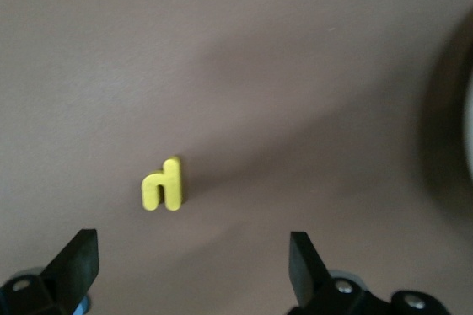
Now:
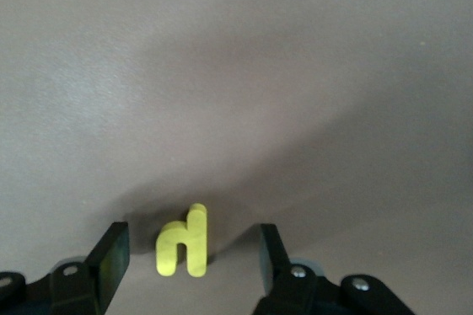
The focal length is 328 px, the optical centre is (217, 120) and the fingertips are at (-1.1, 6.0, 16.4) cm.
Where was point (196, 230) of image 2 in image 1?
[171, 175]
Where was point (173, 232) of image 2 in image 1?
[154, 177]
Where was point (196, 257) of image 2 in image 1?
[171, 193]
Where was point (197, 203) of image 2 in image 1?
[173, 155]
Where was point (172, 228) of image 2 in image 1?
[154, 174]
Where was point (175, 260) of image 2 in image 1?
[156, 197]
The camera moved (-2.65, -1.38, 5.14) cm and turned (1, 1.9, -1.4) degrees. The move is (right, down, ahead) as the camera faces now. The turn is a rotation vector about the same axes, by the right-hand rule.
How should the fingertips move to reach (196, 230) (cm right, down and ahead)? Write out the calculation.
Match in image 1: (171, 175)
Lens distortion: small
With the camera's turn undone = (171, 175) rotated by (-1, -1.9, 1.4) degrees = (158, 180)
Disparity in y = 180 - 230 = -50 px
Pixels from centre = 180 - 120 = 60 px
Depth = (focal length * move down - pixels from centre * move ahead) / disparity = (328 * (-1.38) - 60 * 5.14) / (-50) = (-452.64 - 308.4) / (-50) = -761.04 / (-50) = 15.2 cm
Right of the camera = (x - centre x) * depth / focal length = (196 - 217) * 15.2 / 328 = -1.0 cm
Down from the camera = (y - centre y) * depth / focal length = (230 - 120) * 15.2 / 328 = 5.1 cm
Offset = (right, down, depth) - fingertips = (-1.0, 5.1, 15.2) - (-1.1, 6.0, 16.4) = (0.1, -0.9, -1.2) cm
If I closed now, would that point be between the fingertips? yes
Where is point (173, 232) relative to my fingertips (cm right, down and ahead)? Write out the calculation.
Match in image 1: (154, 177)
Lens distortion: small
With the camera's turn undone = (154, 177) rotated by (-1, -1.9, 1.4) degrees = (141, 182)
Disparity in y = 182 - 232 = -50 px
Pixels from centre = 182 - 120 = 62 px
Depth = (focal length * move down - pixels from centre * move ahead) / disparity = (328 * (-1.38) - 62 * 5.14) / (-50) = (-452.64 - 318.68) / (-50) = -771.32 / (-50) = 15.4 cm
Right of the camera = (x - centre x) * depth / focal length = (173 - 217) * 15.4 / 328 = -2.1 cm
Down from the camera = (y - centre y) * depth / focal length = (232 - 120) * 15.4 / 328 = 5.3 cm
Offset = (right, down, depth) - fingertips = (-2.1, 5.3, 15.4) - (-1.1, 6.0, 16.4) = (-1.0, -0.7, -1.0) cm
If I closed now, would that point be between the fingertips? yes
